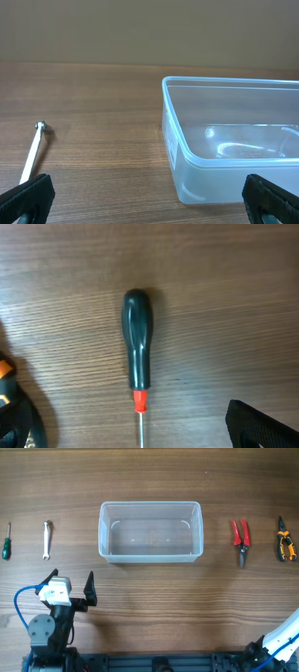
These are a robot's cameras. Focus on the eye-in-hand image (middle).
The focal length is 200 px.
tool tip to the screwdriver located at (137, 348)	6.0 cm
